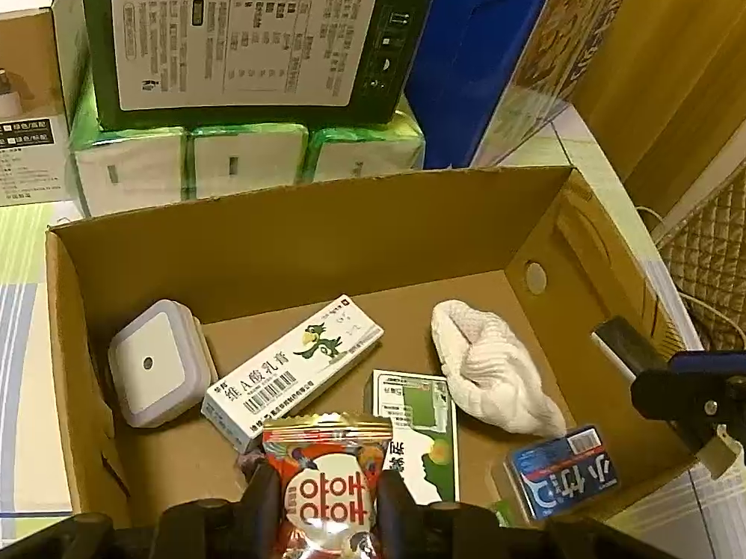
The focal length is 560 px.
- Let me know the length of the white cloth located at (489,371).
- Approx. 4.0 inches
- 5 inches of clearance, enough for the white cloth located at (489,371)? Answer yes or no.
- Yes
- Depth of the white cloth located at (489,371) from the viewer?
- Approx. 13.2 inches
